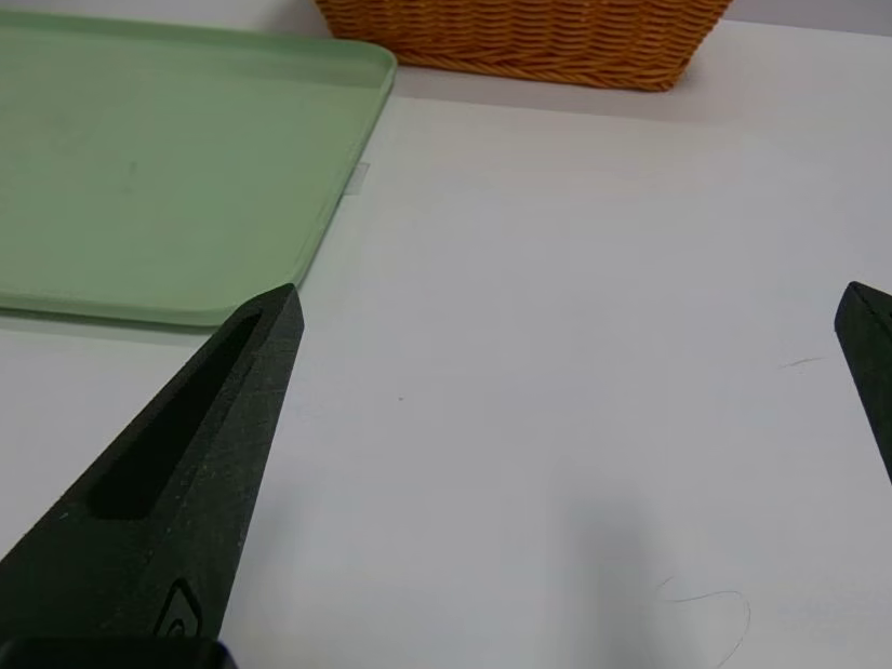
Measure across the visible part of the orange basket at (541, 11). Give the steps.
Physical size ≈ 24.2 cm
Opposite edges: (324, 16), (720, 16)
Size in pixels = 720 - 324 = 396 px
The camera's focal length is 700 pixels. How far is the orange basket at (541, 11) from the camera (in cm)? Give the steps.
Distance = focal length · physical size / size in pixels = 700 · 24.2 / 396 = 42.8 cm
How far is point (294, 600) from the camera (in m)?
0.188
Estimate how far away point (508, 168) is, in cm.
36.9
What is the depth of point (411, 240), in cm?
31.4
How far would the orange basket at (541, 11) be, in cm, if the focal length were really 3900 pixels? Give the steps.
Distance = focal length · physical size / size in pixels = 3900 · 24.2 / 396 = 238.3 cm
